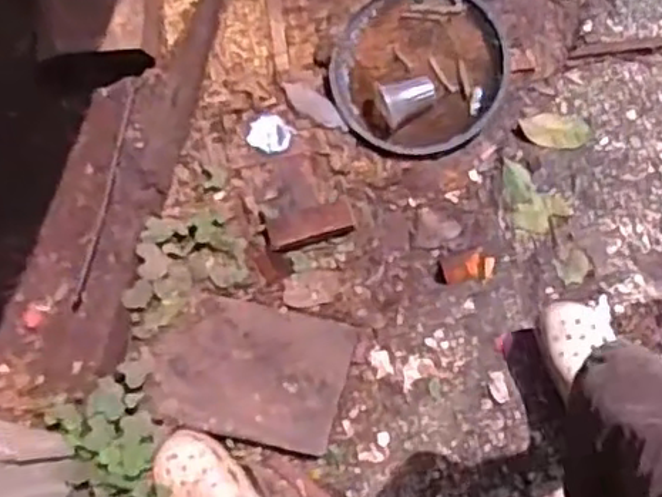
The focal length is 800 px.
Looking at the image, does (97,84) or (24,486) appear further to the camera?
(97,84)

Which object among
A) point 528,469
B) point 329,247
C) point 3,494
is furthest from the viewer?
point 329,247

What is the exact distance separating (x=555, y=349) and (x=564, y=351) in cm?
1.3

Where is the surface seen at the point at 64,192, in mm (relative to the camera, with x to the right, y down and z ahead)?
(-413, -83, 1367)

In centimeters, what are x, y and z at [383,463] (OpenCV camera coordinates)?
(8.7, 34.9, 126.9)

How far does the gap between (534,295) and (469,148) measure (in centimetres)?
27.2

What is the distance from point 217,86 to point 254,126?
0.304 ft

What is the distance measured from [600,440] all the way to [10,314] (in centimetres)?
102.2

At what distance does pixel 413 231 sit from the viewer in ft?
4.386

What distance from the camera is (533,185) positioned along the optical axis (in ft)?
4.323

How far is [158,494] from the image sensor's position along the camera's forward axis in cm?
126.6

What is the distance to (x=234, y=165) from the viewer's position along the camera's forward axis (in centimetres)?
139.7

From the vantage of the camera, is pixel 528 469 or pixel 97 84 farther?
pixel 97 84

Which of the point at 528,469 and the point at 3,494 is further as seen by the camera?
the point at 528,469

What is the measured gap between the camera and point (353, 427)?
50.33 inches

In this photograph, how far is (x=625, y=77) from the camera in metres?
1.330

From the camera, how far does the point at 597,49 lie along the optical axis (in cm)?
135.1

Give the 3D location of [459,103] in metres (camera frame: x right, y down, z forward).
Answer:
(0.221, -0.243, 1.350)

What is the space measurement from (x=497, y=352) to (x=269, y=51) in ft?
2.122

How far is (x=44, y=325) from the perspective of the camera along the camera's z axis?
1.318 meters

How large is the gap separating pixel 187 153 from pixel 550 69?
62.9cm

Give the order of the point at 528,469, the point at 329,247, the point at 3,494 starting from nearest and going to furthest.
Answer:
the point at 3,494
the point at 528,469
the point at 329,247

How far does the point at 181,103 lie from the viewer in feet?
4.570
